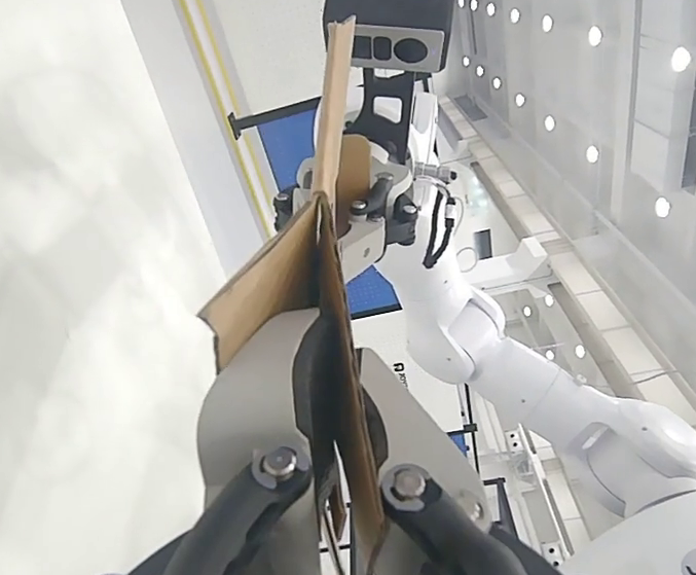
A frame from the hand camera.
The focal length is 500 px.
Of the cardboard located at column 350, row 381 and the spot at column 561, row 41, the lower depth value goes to the cardboard located at column 350, row 381.
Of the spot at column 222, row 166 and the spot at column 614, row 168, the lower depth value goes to the spot at column 222, row 166.
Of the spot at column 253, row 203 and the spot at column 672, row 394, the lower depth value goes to the spot at column 253, row 203.
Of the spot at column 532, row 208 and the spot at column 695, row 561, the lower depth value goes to the spot at column 695, row 561.
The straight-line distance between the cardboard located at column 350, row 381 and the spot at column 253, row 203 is 3.14 m.
